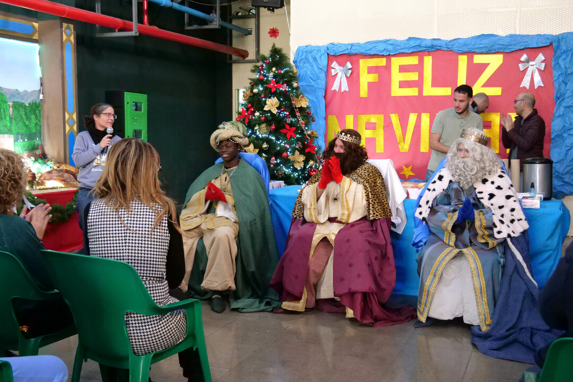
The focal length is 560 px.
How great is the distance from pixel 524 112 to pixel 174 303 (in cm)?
474

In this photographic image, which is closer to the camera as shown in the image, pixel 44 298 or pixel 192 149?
pixel 44 298

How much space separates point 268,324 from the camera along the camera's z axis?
4.03 meters

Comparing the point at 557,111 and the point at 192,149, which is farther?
the point at 192,149

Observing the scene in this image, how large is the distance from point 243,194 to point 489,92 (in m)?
3.58

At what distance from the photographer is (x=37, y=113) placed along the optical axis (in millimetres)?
7730

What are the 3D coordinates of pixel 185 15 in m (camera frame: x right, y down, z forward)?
(-1.87, -3.27, 10.39)

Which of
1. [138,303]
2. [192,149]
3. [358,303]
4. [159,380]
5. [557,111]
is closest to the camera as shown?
[138,303]

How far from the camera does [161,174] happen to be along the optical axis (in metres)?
9.42

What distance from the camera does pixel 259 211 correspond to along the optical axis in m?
4.73

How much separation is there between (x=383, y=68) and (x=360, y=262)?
363 centimetres

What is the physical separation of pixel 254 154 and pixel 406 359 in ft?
7.78

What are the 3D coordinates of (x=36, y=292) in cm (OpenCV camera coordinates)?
(-108, 44, 241)

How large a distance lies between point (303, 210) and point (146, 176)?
221 cm

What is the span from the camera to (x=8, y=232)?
2414 millimetres

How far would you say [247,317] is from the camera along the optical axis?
4227mm

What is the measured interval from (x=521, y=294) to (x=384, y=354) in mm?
1007

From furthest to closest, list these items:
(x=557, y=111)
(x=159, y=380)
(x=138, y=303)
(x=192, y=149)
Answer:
(x=192, y=149), (x=557, y=111), (x=159, y=380), (x=138, y=303)

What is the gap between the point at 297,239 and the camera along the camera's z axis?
14.2 feet

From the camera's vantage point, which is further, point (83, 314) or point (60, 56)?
point (60, 56)

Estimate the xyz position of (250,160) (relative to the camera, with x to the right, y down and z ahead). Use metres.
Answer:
(-0.33, -0.28, 5.07)

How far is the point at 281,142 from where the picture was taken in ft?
21.8

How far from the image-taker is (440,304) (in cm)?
388
